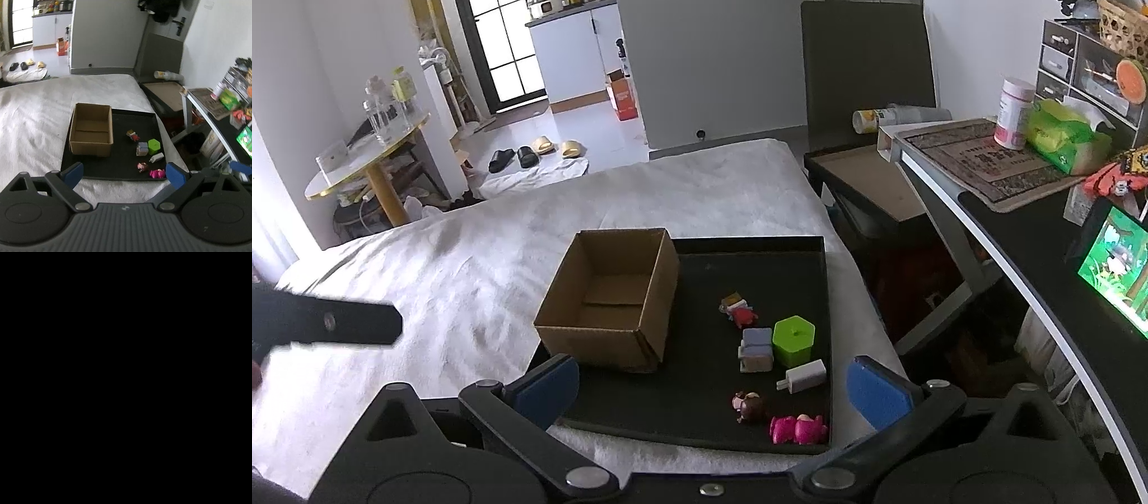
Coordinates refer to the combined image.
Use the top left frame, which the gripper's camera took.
The empty open cardboard box located at (92, 131) has a depth from the camera of 23.3in.
The distance from the camera to the pink toy located at (157, 172) comes out to 20.0in.
A straight line from the lilac block located at (142, 149) to the green hexagonal block located at (153, 144) would be 2.1in long.
The distance between the lens and the brown-headed figurine located at (142, 167) is 20.3in.
The white bedspread located at (20, 120) sits 22.4in from the camera.
The actual distance between the pink toy located at (157, 172) and point (114, 36) is close to 66.5in.
